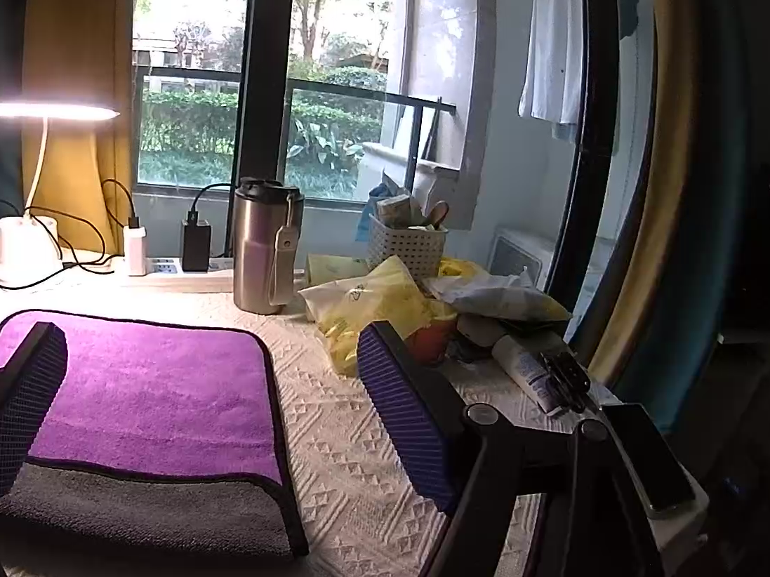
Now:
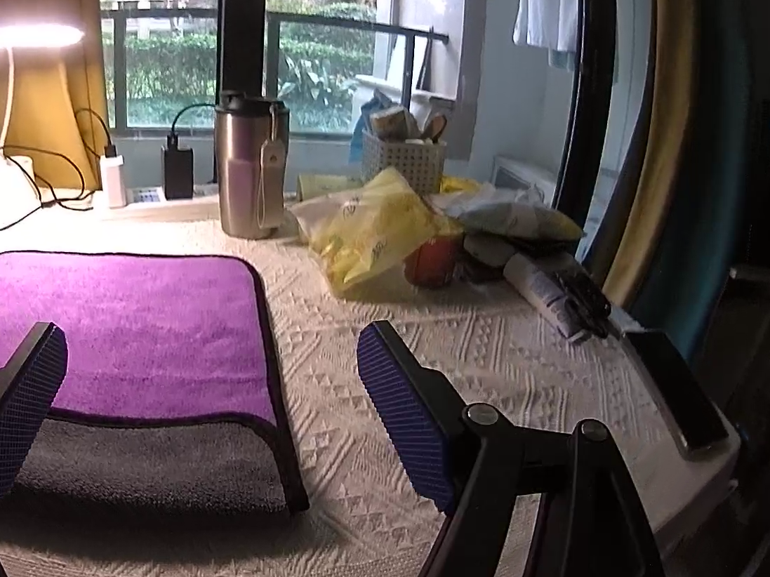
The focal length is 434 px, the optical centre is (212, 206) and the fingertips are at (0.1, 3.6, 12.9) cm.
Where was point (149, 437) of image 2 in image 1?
[172, 491]
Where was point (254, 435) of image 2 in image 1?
[263, 493]
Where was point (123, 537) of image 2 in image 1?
[150, 574]
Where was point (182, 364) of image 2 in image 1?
[200, 429]
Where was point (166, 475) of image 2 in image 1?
[189, 523]
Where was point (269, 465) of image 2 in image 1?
[276, 518]
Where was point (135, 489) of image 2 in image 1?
[164, 534]
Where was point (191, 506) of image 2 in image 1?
[211, 549]
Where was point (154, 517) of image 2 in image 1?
[178, 558]
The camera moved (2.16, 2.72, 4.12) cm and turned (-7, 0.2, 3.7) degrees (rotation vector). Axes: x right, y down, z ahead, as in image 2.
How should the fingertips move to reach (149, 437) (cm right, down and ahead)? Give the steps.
In image 1: (172, 491)
Lens distortion: too large to triangulate
Estimated depth ~ 23.2 cm
Right of the camera ~ -3.8 cm
Down from the camera ~ 13.9 cm
Offset = (right, down, depth) - fingertips = (-3.8, 13.9, 23.2) - (0.1, 3.6, 12.9) = (-3.9, 10.3, 10.3) cm
Between the fingers? no
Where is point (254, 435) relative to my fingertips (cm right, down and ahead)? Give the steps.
In image 1: (263, 493)
Lens distortion: too large to triangulate
Estimated depth ~ 22.9 cm
Right of the camera ~ 2.5 cm
Down from the camera ~ 13.5 cm
Offset = (right, down, depth) - fingertips = (2.5, 13.5, 22.9) - (0.1, 3.6, 12.9) = (2.4, 9.9, 10.0) cm
Between the fingers? no
